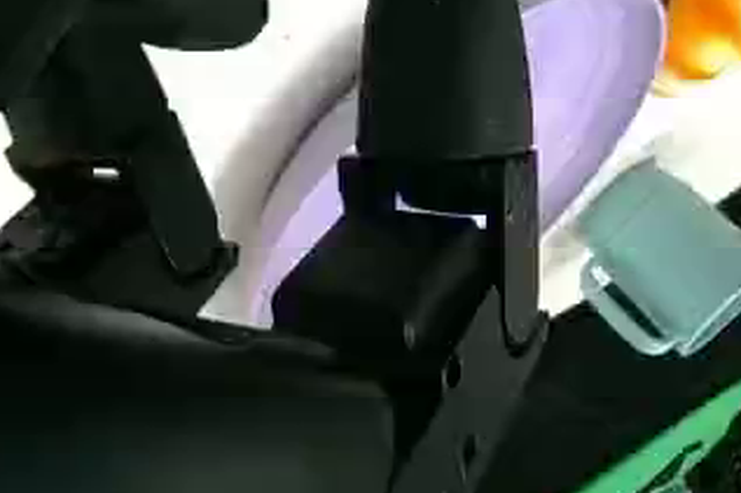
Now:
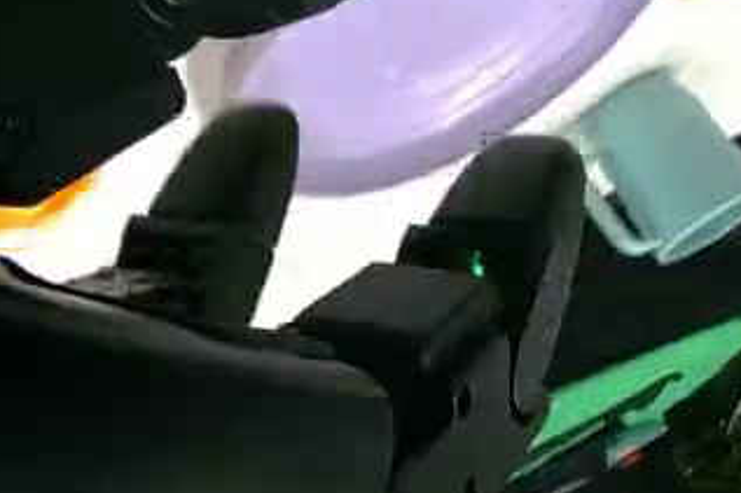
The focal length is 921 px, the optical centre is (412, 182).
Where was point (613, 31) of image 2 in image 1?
[605, 145]
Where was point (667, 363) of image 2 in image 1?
[686, 435]
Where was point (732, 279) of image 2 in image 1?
[735, 337]
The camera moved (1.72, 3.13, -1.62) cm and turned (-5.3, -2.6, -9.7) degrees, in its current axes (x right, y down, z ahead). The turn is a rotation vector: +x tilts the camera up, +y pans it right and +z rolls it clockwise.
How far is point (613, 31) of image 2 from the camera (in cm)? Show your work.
Same point in image 1: (605, 145)
Lens distortion: small
Without the rotation = (605, 145) rotated by (5.3, 2.6, 9.7) degrees = (661, 96)
Parallax in y = 96 − 31 = 65 px
Pixels from centre = 96 − 182 = -86 px
Depth = (focal length × move down − pixels from centre × move ahead) ÷ parallax = (921 × 3.13 − (-86) × (-1.62)) ÷ 65 = (2882.73 − 139.32) ÷ 65 = 2743.41 ÷ 65 = 42.2 cm
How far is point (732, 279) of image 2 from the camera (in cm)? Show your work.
Same point in image 1: (735, 337)
Lens distortion: small
Without the rotation = (735, 337) rotated by (5.3, 2.6, 9.7) degrees = (754, 308)
Parallax in y = 308 − 279 = 29 px
Pixels from centre = 308 − 182 = 126 px
Depth = (focal length × move down − pixels from centre × move ahead) ÷ parallax = (921 × 3.13 − 126 × (-1.62)) ÷ 29 = (2882.73 − (-204.12)) ÷ 29 = 3086.85 ÷ 29 = 106.4 cm
